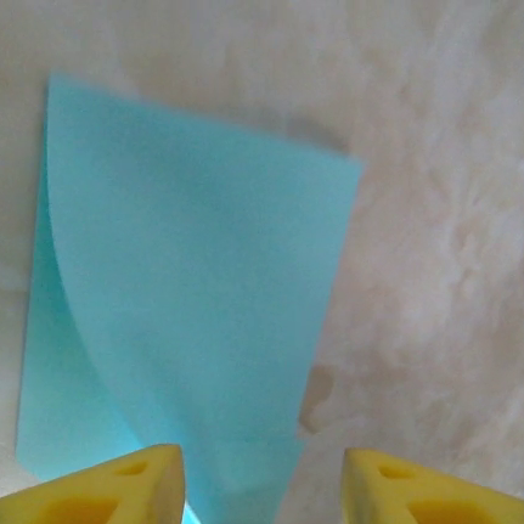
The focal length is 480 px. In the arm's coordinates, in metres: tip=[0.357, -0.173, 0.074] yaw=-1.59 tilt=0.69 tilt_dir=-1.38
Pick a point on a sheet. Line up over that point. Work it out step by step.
Sheet: at (184, 304)
Going straight down, the gripper lands at: (135, 365)
Gap right in the image: about 0.016 m
Gap up in the image: about 0.014 m
Image right, in the arm's axes = (cos(yaw), sin(yaw)) = (cos(-1.59), sin(-1.59)) = (-0.019, -1.000)
Image up, in the arm's axes = (-sin(yaw), cos(yaw)) = (1.000, -0.019)
Move = gap right * image right + gap up * image up = 0.016 * (-0.019, -1.000) + 0.014 * (1.000, -0.019) = (0.014, -0.016) m
New position = tip + move = (0.357, -0.173) + (0.014, -0.016) = (0.371, -0.189) m
Length of the move = sqrt(0.014^2 + (-0.016)^2) = 0.021 m
Already lined up (within 0.02 m)? 0.021 >= 0.02, so no
